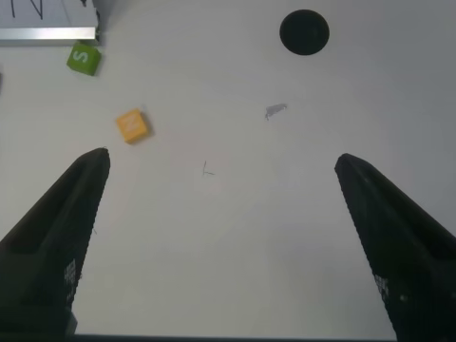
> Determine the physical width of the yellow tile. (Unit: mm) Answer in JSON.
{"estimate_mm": 34}
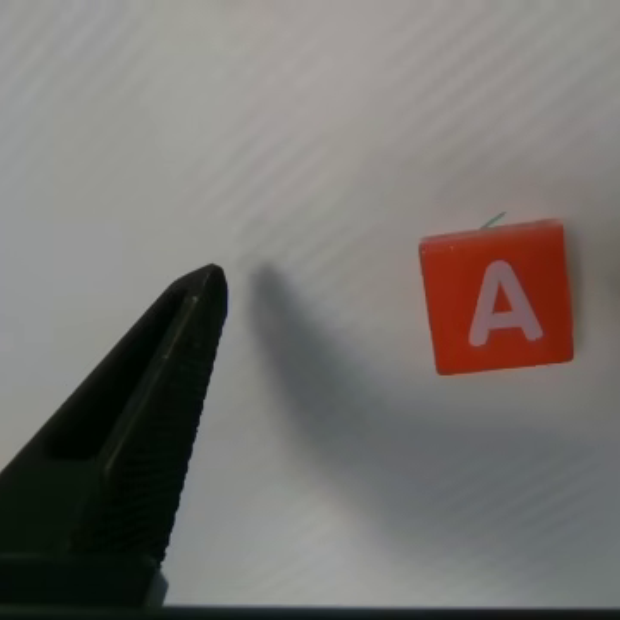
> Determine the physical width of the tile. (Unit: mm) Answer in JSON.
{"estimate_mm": 30}
